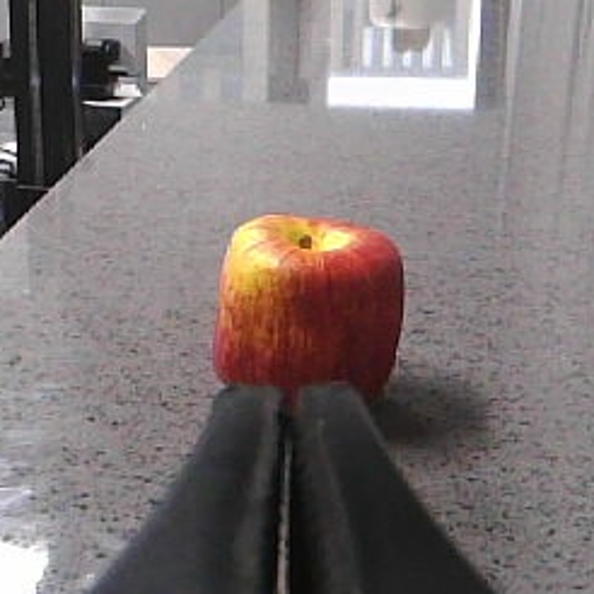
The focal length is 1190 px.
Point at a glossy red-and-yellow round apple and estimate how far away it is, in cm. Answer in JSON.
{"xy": [307, 307], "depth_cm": 38.9}
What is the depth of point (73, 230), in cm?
62.0
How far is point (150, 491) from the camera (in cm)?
37.2
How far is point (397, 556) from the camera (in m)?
0.09
